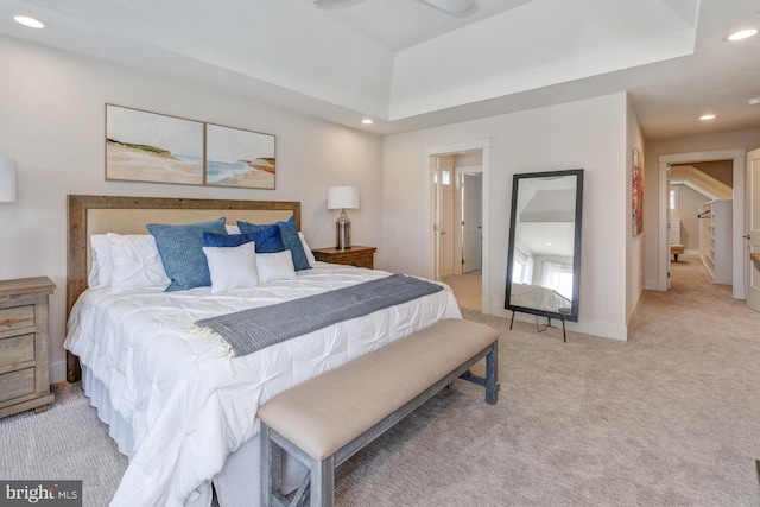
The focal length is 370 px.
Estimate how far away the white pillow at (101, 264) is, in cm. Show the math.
Edges: (100, 234), (100, 287)
Physical span: about 38.6 cm
Span in pixels = 287 - 234 = 53 px
Distance from the camera = focal length * physical span / span in pixels = 370 * 38.6 / 53 = 269.5 cm
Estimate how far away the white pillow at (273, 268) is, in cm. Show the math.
Edges: (256, 268), (293, 263)
Physical span: about 28.6 cm
Span in pixels = sqrt((293 - 256)^2 + (268 - 263)^2) = 37 px
Distance from the camera = focal length * physical span / span in pixels = 370 * 28.6 / 37 = 286.0 cm
